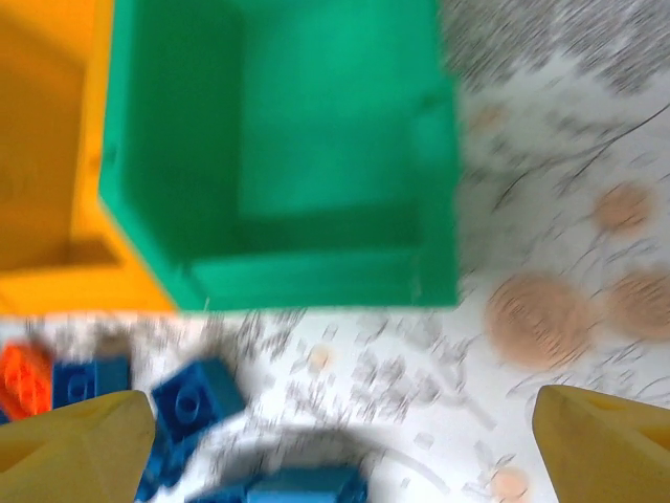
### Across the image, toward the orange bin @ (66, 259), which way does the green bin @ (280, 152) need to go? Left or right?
left

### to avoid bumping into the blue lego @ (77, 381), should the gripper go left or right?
right

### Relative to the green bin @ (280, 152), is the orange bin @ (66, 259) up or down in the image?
down

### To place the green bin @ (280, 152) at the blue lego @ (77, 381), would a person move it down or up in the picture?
down

